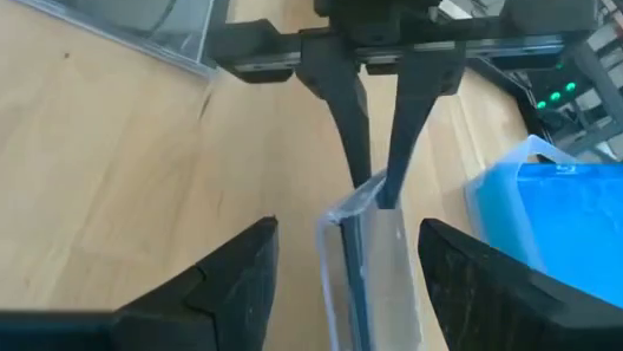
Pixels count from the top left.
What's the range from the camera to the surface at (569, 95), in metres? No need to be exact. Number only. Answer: 3.19
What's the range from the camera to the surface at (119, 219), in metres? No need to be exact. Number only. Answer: 0.20
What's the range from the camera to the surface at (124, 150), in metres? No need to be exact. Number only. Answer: 0.22
